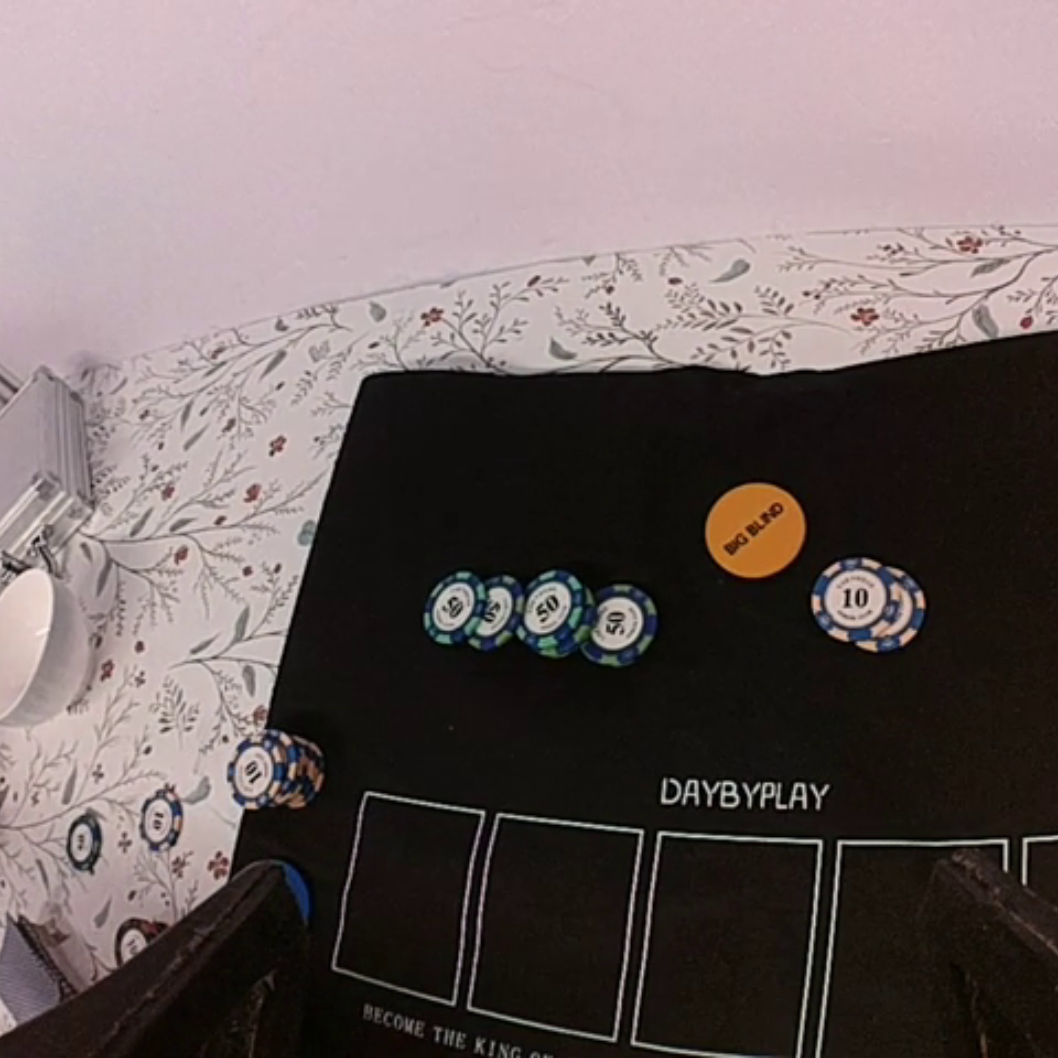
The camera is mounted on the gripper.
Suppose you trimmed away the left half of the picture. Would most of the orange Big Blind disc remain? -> Yes
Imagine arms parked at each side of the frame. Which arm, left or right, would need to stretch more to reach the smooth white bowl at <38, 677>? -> Right
